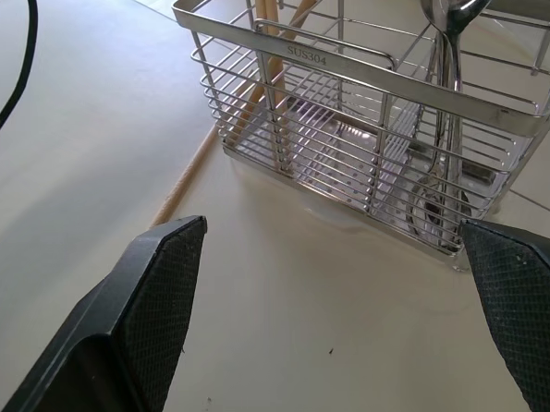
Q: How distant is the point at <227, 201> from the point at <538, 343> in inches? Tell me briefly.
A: About 10.0 in, straight-line.
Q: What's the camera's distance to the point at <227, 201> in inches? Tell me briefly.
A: Approximately 12.0 in.
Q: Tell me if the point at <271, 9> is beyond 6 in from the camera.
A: Yes
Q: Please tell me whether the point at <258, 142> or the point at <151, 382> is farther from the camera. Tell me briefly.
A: The point at <258, 142>.
